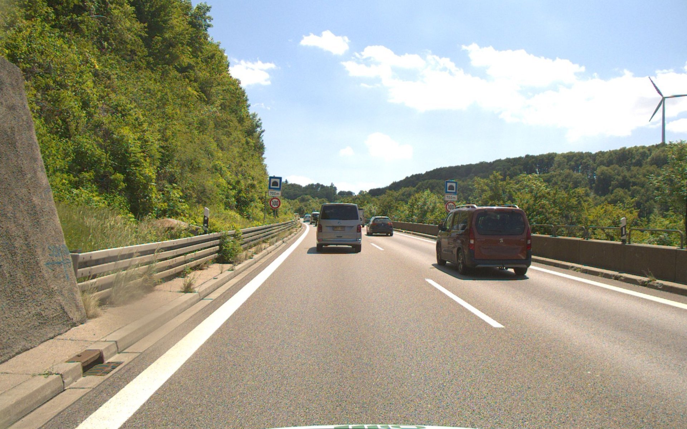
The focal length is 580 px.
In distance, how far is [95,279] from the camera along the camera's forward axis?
7819 mm

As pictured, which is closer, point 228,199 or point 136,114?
point 136,114

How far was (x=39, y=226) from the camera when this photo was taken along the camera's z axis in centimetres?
658

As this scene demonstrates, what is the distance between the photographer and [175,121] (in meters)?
26.8

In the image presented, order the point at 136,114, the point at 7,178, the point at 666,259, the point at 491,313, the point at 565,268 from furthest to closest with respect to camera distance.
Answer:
1. the point at 136,114
2. the point at 565,268
3. the point at 666,259
4. the point at 491,313
5. the point at 7,178

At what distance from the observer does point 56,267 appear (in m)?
6.70

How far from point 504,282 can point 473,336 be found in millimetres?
6595

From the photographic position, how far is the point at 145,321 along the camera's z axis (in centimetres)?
740

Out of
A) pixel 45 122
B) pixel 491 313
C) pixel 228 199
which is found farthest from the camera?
pixel 228 199

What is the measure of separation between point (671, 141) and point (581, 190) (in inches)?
468

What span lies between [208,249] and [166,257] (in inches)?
140

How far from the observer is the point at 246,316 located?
8.75m

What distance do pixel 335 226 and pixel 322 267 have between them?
6.09 metres

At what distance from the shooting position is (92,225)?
10.4 meters

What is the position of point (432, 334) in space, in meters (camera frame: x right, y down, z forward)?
(1.08, 1.53, 7.48)

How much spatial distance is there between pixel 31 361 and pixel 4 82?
3.12 metres

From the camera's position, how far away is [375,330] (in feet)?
24.8

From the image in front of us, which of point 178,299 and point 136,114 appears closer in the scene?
point 178,299

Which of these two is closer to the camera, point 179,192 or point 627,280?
point 627,280

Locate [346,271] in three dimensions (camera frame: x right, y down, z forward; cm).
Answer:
(-7, 154, 1537)

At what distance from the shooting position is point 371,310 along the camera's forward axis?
9278 mm

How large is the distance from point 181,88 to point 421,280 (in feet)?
91.0

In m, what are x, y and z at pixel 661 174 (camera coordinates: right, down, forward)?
(13.92, -1.54, 25.75)
